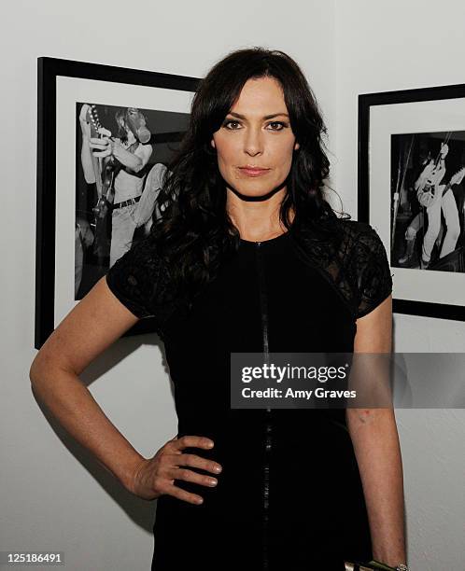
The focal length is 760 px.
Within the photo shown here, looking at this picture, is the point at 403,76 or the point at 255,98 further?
the point at 403,76

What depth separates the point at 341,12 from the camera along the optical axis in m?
2.11

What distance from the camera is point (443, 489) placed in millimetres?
1915

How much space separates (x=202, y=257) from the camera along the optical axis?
53.2 inches

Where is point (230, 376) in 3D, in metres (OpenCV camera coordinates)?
(0.00, 0.16, 1.32)

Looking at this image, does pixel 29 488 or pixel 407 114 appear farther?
pixel 407 114

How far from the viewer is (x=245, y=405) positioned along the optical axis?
132cm

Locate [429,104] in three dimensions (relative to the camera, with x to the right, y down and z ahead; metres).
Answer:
(0.48, -0.44, 1.86)

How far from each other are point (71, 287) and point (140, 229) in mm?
220

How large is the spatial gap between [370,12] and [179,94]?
2.07 feet

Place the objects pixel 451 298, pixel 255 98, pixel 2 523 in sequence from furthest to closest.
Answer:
pixel 451 298
pixel 2 523
pixel 255 98

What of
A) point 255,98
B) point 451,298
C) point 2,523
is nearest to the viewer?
point 255,98

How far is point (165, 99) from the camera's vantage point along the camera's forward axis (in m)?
1.73

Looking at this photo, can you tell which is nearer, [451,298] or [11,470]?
[11,470]

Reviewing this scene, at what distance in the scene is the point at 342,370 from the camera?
1.37 meters

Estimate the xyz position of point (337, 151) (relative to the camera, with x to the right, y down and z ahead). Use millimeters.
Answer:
(298, -380, 2158)

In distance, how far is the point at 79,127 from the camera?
1567 millimetres

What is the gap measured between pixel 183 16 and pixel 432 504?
1.36m

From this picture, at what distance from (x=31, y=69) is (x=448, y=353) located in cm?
117

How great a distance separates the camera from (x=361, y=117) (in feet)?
6.65

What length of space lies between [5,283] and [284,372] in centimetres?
59

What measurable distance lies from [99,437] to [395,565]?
57 centimetres

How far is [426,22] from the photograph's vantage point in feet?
6.19
